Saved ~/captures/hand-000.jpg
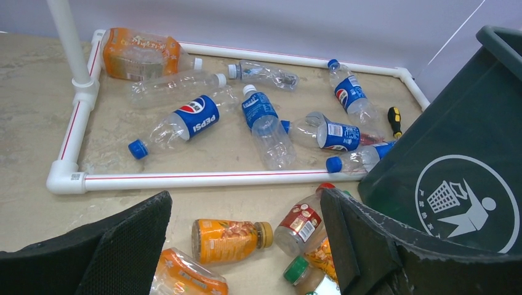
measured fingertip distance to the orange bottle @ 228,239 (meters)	0.25
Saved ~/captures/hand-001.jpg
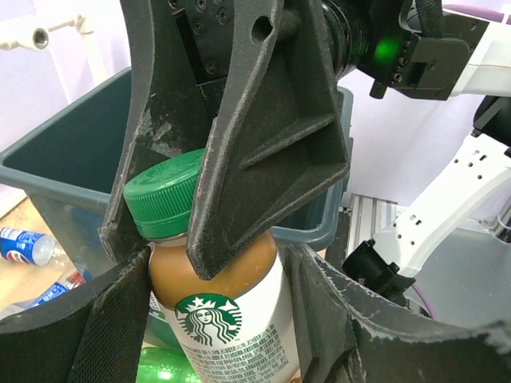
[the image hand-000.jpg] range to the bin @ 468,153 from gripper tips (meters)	0.31
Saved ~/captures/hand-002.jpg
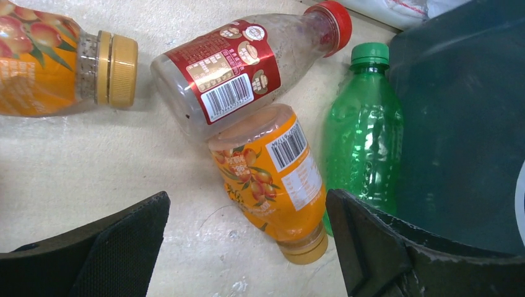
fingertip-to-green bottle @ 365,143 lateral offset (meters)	0.08 right
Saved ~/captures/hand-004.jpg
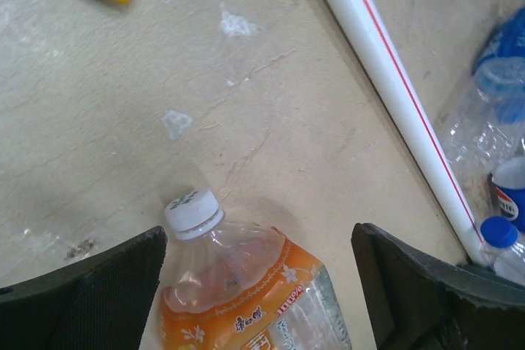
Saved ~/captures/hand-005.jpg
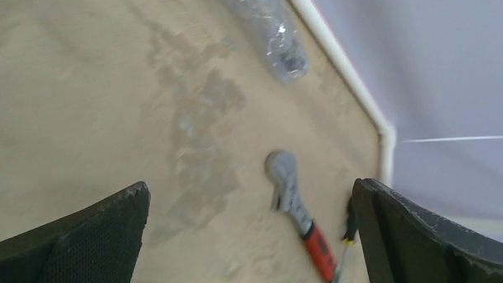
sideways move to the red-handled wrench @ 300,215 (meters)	0.04 right
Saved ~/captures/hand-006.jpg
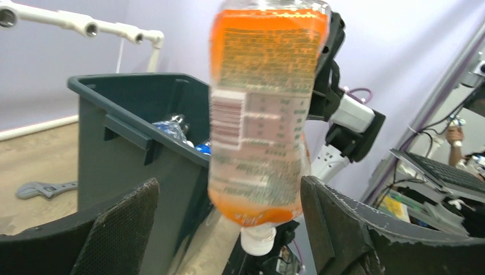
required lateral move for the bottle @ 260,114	right
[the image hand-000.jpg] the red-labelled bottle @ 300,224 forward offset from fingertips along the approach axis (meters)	0.11
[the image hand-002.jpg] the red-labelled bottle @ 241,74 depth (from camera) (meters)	0.15
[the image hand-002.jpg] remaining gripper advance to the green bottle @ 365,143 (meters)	0.06
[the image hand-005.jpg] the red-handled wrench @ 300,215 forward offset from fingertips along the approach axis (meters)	0.13
